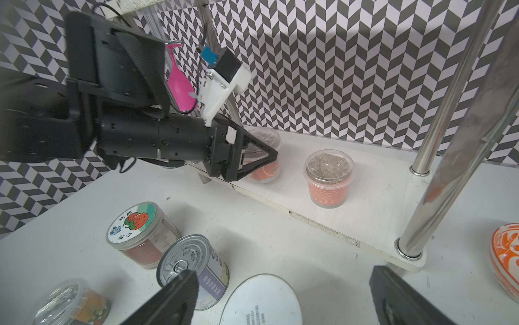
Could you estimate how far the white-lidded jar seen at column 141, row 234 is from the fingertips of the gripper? 0.287m.
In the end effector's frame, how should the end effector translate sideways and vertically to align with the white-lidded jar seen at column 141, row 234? Left by 0.213m, then down by 0.124m.
